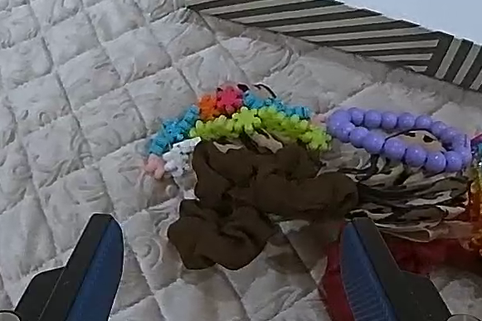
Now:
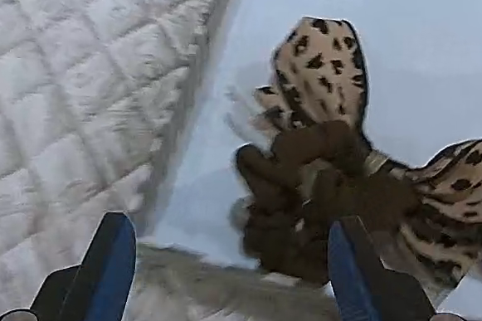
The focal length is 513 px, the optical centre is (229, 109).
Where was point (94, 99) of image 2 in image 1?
out of view
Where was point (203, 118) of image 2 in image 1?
out of view
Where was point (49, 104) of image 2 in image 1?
out of view
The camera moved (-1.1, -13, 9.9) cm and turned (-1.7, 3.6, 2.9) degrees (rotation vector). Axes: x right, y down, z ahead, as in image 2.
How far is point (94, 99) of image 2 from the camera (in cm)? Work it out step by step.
Same point in image 1: out of view, so can't triangulate
Depth ≈ 24.6 cm
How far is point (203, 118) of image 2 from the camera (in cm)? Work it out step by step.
Same point in image 1: out of view, so can't triangulate
Depth ≈ 23.6 cm
